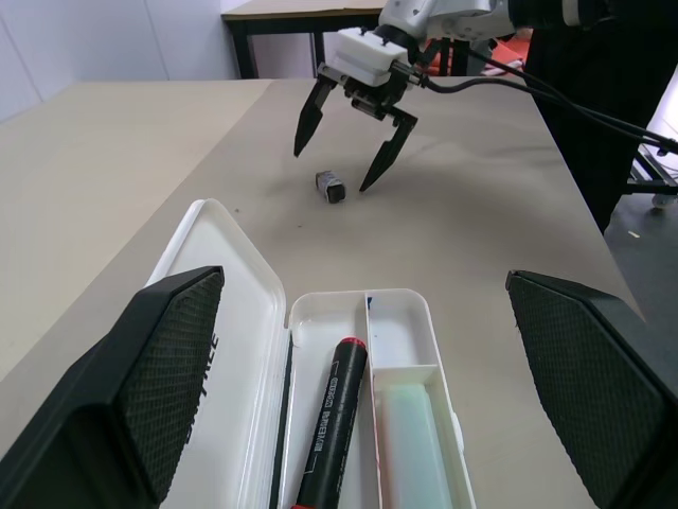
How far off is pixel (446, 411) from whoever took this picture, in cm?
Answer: It's 20.3 cm away.
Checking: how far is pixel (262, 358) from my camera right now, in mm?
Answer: Depth: 226 mm.
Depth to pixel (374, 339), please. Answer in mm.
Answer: Depth: 257 mm.
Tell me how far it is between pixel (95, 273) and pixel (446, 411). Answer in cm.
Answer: approx 29.3 cm
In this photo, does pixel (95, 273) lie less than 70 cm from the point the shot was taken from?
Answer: yes
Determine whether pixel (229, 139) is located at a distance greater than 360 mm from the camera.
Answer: yes
